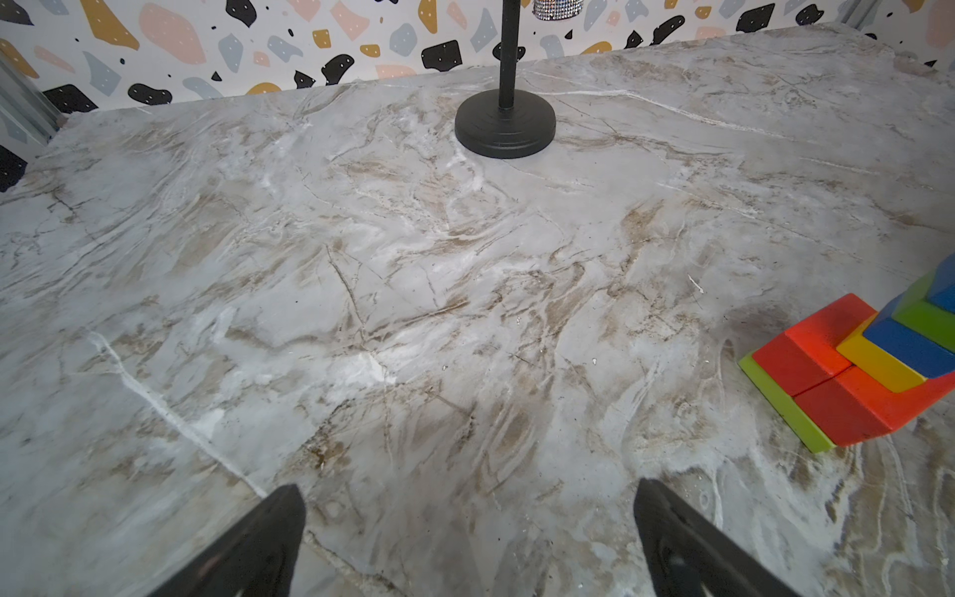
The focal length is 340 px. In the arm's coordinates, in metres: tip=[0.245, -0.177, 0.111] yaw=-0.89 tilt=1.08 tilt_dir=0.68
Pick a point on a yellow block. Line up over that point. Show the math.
Yellow block: at (870, 353)
Where the gripper would land: (467, 537)
Gap right in the image: about 0.205 m
Gap up in the image: about 0.068 m
Image right, in the arm's axes = (cos(yaw), sin(yaw)) = (cos(-0.89), sin(-0.89)) = (0.629, -0.777)
Image up, in the arm's axes = (-sin(yaw), cos(yaw)) = (0.777, 0.629)
Move = gap right * image right + gap up * image up = 0.205 * (0.629, -0.777) + 0.068 * (0.777, 0.629) = (0.182, -0.117) m
New position = tip + move = (0.245, -0.177) + (0.182, -0.117) = (0.427, -0.294) m
Length of the move = sqrt(0.182^2 + (-0.117)^2) = 0.216 m
Lined up before the move (within 0.02 m)? 0.216 >= 0.02, so no
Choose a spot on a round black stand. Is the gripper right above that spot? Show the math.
Round black stand: at (502, 133)
Where the gripper would land: (467, 537)
Gap right in the image: about 0.037 m
Gap up in the image: about 0.338 m
Image right, in the arm's axes = (cos(yaw), sin(yaw)) = (cos(-0.89), sin(-0.89)) = (0.629, -0.777)
Image up, in the arm's axes = (-sin(yaw), cos(yaw)) = (0.777, 0.629)
Move = gap right * image right + gap up * image up = 0.037 * (0.629, -0.777) + 0.338 * (0.777, 0.629) = (0.286, 0.184) m
New position = tip + move = (0.245, -0.177) + (0.286, 0.184) = (0.531, 0.007) m
Length of the move = sqrt(0.286^2 + 0.184^2) = 0.340 m
Lined up (within 0.02 m)? 0.340 >= 0.02, so no
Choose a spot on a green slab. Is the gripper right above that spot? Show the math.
Green slab: at (797, 419)
Where the gripper would land: (467, 537)
Gap right in the image: about 0.198 m
Gap up in the image: about 0.053 m
Image right, in the arm's axes = (cos(yaw), sin(yaw)) = (cos(-0.89), sin(-0.89)) = (0.629, -0.777)
Image up, in the arm's axes = (-sin(yaw), cos(yaw)) = (0.777, 0.629)
Move = gap right * image right + gap up * image up = 0.198 * (0.629, -0.777) + 0.053 * (0.777, 0.629) = (0.166, -0.121) m
New position = tip + move = (0.245, -0.177) + (0.166, -0.121) = (0.411, -0.298) m
Length of the move = sqrt(0.166^2 + (-0.121)^2) = 0.205 m
Lined up (within 0.02 m)? 0.205 >= 0.02, so no
